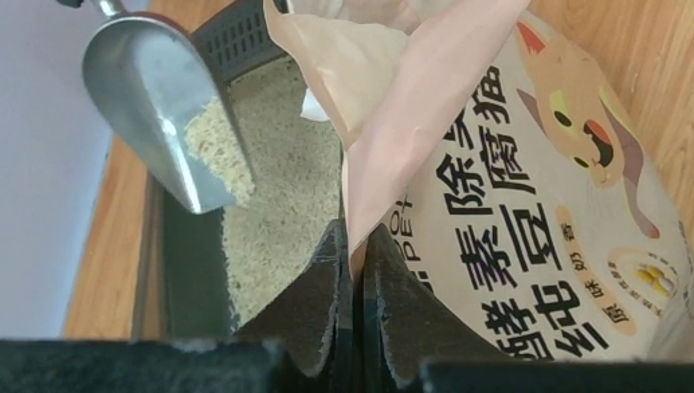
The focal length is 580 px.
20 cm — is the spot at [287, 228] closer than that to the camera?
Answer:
No.
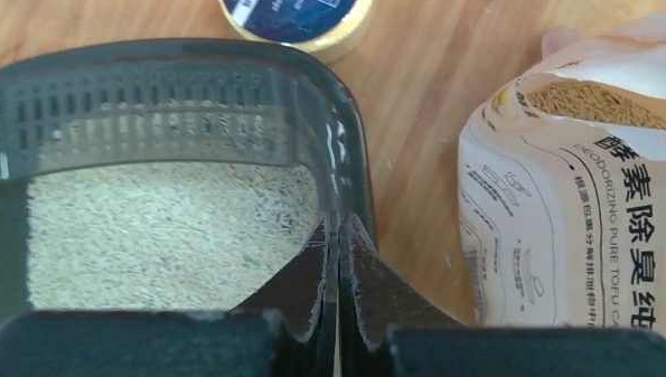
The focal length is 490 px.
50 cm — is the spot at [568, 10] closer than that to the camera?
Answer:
Yes.
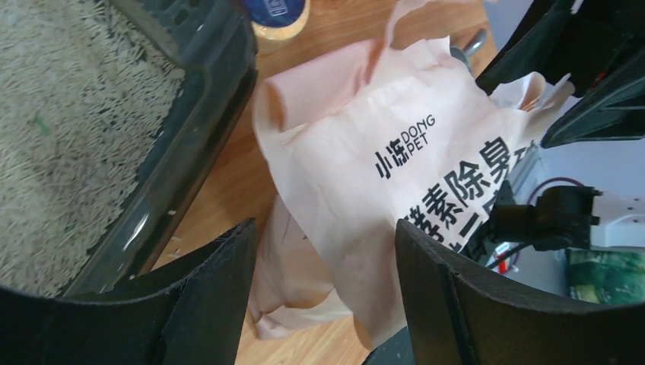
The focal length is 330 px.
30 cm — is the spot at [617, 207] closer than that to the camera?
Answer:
No.
